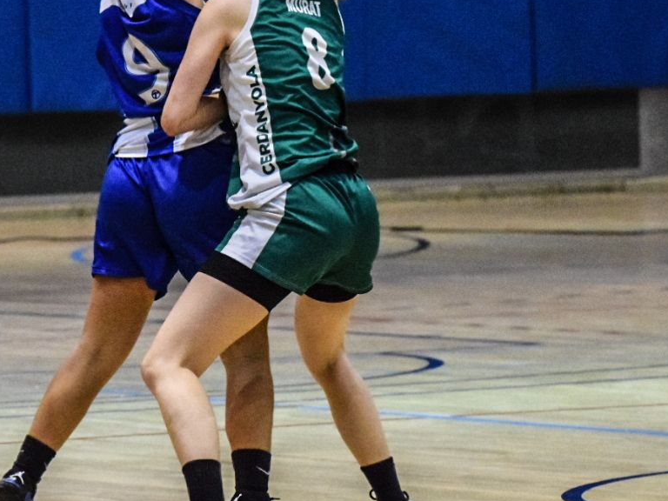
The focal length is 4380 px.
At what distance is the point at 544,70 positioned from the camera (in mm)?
42436

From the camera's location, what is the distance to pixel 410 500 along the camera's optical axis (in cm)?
1260

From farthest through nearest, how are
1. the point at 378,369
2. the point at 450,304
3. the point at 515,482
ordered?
the point at 450,304 → the point at 378,369 → the point at 515,482

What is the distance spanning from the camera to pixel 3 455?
48.6 ft

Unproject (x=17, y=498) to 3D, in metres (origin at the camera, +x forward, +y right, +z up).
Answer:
(11.09, -0.80, -0.63)

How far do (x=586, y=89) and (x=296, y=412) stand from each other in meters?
26.6

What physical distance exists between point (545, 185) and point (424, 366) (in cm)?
2299

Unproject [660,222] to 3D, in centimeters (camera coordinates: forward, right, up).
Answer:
(3514, 262, 23)

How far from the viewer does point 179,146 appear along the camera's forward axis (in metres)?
11.2

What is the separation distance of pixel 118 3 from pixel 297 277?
1.07m

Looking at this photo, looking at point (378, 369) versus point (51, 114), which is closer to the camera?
point (378, 369)

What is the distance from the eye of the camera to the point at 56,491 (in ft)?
43.7

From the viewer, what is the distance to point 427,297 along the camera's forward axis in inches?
1005

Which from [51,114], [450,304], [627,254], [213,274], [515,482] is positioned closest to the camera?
[213,274]

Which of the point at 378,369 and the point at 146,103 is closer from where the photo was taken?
the point at 146,103

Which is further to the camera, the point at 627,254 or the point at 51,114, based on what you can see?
the point at 51,114

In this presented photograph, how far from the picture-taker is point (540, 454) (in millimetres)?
14418

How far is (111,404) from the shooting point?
57.0 ft

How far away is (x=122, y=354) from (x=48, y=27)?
1086 inches

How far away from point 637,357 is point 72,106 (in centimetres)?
1987

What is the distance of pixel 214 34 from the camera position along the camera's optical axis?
10764 mm

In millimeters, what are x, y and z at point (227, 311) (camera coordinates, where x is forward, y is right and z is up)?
(10664, -259, -149)

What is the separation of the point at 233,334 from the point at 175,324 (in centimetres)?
16
